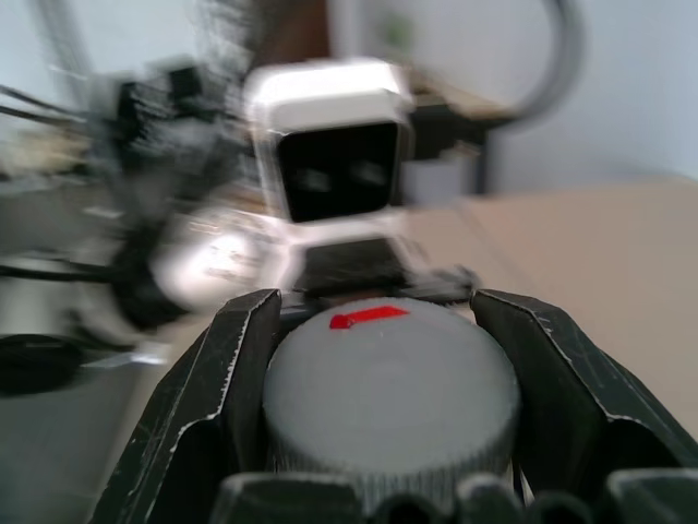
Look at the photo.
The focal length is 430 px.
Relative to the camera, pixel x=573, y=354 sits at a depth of 7 centimetres.
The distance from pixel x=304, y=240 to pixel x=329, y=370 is 8 centimetres.
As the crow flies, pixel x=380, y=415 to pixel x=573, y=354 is 3 centimetres.
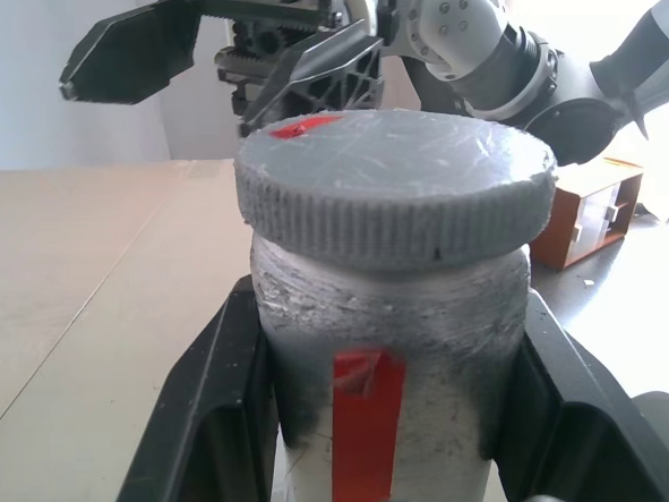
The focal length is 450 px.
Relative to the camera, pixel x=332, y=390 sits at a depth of 6 centimetres.
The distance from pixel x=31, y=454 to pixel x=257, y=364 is 27 centimetres.
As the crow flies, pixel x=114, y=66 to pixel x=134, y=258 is 33 centimetres.
